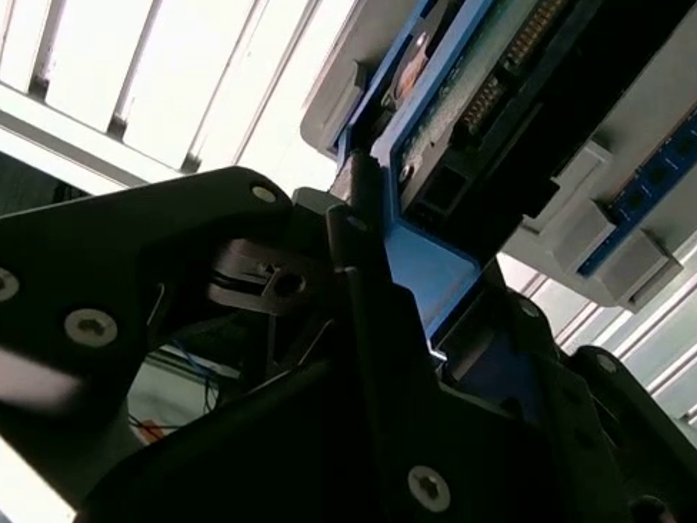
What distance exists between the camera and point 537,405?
8.9 centimetres

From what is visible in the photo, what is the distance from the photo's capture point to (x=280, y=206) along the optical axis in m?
0.109

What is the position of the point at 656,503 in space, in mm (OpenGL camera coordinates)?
(50, -40, -90)

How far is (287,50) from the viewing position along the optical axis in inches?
10.27

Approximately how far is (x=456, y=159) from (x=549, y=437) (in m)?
0.061

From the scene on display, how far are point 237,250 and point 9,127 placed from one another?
248 mm

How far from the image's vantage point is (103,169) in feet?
0.979

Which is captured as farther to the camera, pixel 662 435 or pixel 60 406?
pixel 662 435

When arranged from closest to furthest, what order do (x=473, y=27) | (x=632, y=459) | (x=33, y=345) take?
(x=33, y=345)
(x=632, y=459)
(x=473, y=27)

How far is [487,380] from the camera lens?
4.31 inches

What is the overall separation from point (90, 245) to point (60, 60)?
23.3cm

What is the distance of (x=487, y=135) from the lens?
11.6 centimetres

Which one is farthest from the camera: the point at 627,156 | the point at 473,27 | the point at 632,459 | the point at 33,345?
the point at 627,156

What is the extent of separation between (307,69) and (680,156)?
177 millimetres

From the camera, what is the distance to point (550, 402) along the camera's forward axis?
0.289 ft

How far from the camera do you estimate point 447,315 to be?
13.1 cm

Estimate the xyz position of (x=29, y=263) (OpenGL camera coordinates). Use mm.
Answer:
(-41, 0, -73)

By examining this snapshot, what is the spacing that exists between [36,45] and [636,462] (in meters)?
0.291

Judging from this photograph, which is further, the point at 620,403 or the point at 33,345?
the point at 620,403

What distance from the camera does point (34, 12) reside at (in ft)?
0.845

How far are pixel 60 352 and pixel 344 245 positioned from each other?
0.171 ft

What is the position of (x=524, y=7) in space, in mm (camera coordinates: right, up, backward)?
(35, 50, -109)

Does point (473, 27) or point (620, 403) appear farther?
point (473, 27)
